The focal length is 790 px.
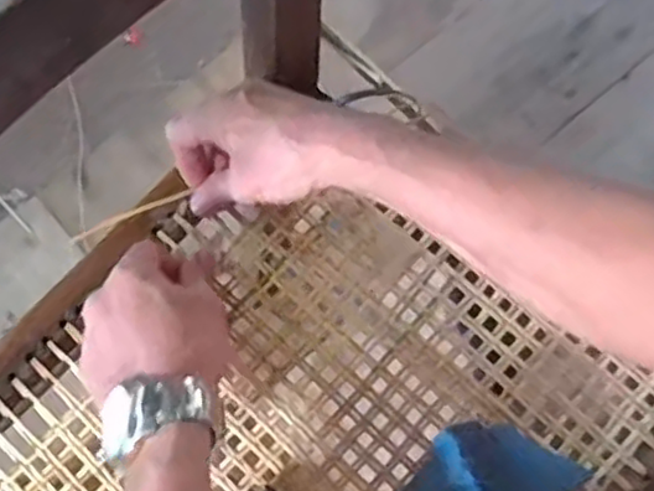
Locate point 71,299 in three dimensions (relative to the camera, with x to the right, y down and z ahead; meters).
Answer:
(-0.172, 0.036, 0.516)

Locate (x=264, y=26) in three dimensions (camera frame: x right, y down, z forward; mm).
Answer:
(-41, -137, 509)

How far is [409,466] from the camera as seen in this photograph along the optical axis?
488 millimetres

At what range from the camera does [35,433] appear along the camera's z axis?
479 mm

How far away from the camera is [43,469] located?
47.1 centimetres

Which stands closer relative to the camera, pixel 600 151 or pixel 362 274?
pixel 362 274

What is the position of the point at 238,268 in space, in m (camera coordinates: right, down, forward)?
(-0.061, 0.016, 0.532)

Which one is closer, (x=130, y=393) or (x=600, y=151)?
(x=130, y=393)

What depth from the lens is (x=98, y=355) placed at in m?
0.439

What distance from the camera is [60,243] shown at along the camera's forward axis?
981 millimetres

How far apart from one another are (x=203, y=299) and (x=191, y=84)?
652 mm

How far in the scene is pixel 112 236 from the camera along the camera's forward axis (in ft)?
1.769

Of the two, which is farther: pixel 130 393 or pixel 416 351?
pixel 416 351

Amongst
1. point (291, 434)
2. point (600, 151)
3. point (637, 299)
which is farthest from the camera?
point (600, 151)

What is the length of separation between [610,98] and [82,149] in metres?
0.690

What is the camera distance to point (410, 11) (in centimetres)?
115.3

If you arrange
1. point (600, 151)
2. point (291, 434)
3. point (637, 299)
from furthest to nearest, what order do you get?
point (600, 151) > point (291, 434) > point (637, 299)

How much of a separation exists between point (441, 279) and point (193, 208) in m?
0.174

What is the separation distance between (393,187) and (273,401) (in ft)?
0.517

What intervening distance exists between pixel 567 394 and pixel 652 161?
64.4 centimetres

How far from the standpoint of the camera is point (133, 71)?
107.7cm

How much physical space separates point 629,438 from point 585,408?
0.100 feet

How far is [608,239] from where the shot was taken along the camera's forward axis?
392 millimetres
